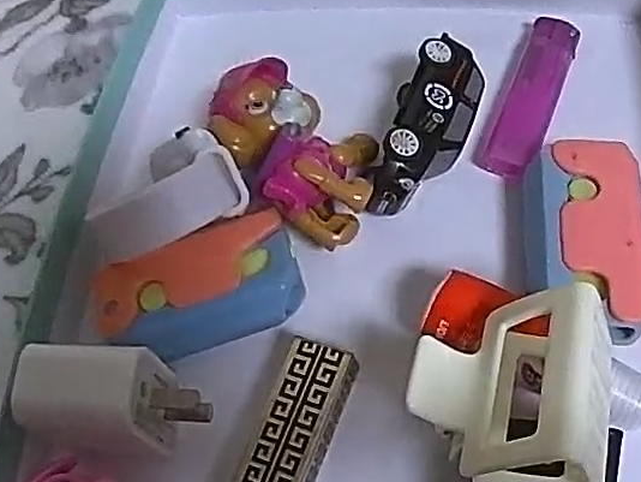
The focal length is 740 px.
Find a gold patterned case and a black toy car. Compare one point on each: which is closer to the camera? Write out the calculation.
Gold patterned case: at (282, 469), depth ≈ 20.9 cm
Black toy car: at (432, 120), depth ≈ 24.7 cm
Compare the depths: 20.9 < 24.7
Closer: gold patterned case
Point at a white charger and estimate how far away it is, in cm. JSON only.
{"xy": [88, 397], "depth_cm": 19.7}
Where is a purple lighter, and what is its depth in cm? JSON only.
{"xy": [532, 93], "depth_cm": 27.4}
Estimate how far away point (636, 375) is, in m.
0.216
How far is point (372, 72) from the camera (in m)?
0.297
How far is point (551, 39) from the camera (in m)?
0.285
